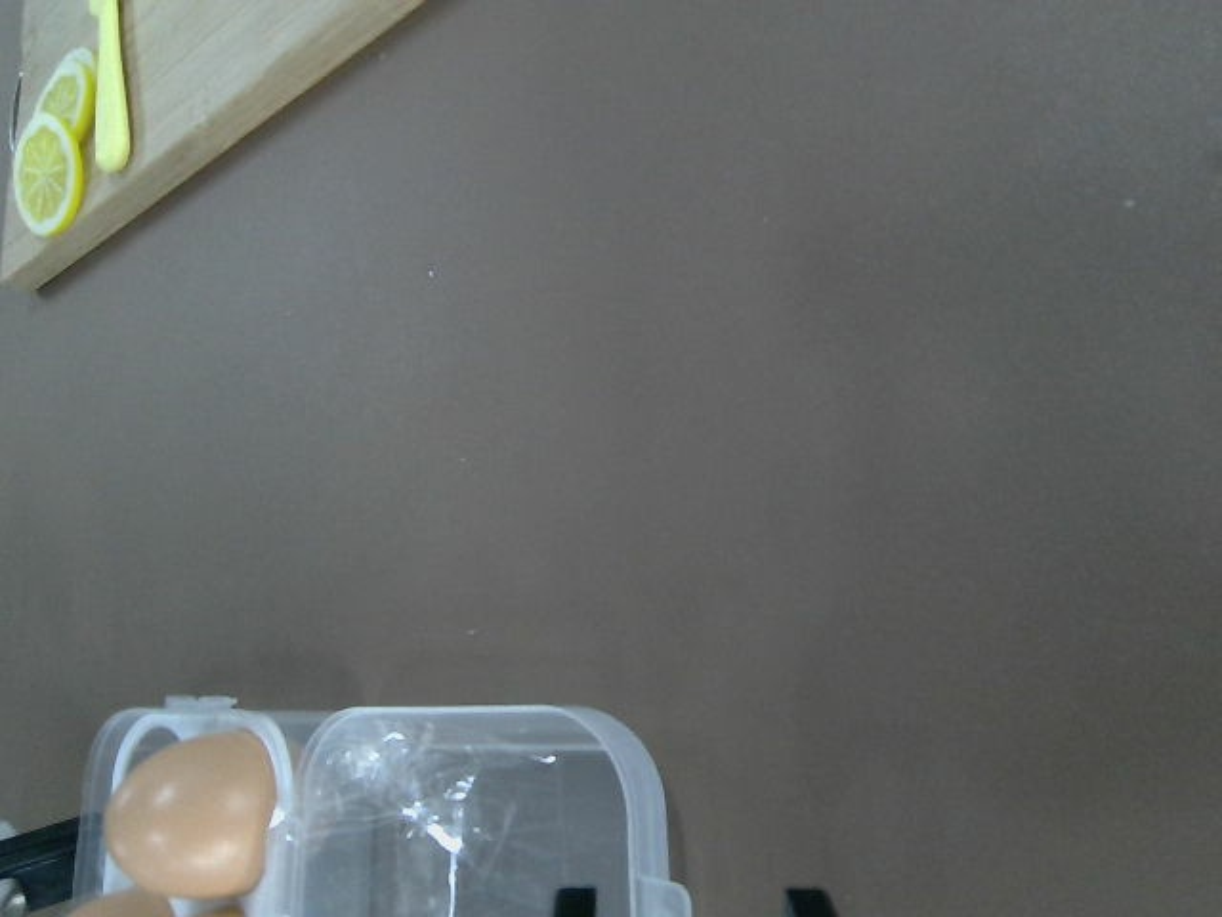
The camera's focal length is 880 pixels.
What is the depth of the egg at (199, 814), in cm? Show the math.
True span ≈ 4.3 cm
Endpoints: (105, 814), (270, 814)
Span in pixels = 270 − 105 = 165 px
Depth = focal length × true span ÷ span in pixels = 880 × 4.3 ÷ 165 = 22.9 cm
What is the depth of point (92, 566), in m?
0.385
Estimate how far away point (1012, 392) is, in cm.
17.9
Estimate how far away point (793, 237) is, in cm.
21.4
